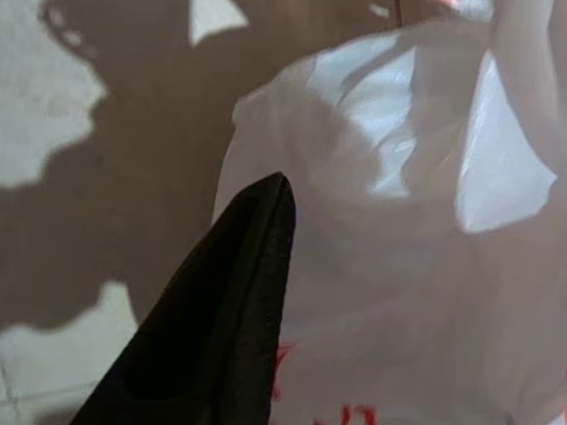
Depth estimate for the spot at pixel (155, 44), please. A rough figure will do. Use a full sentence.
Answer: The camera sees the spot at pixel (155, 44) at a depth of 50 centimetres.
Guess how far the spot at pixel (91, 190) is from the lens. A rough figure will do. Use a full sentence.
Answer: The spot at pixel (91, 190) is at a depth of 53 centimetres.
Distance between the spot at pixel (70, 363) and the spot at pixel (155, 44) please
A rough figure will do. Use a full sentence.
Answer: As the crow flies, the spot at pixel (70, 363) to the spot at pixel (155, 44) is 24 centimetres.
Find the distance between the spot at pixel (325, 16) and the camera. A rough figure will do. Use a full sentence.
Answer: The camera sees the spot at pixel (325, 16) at a depth of 51 centimetres.
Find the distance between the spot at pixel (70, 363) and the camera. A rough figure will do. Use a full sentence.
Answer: In this image, the depth of the spot at pixel (70, 363) is roughly 55 centimetres.
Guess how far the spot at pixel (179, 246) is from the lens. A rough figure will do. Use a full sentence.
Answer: The depth at the spot at pixel (179, 246) is 54 centimetres.
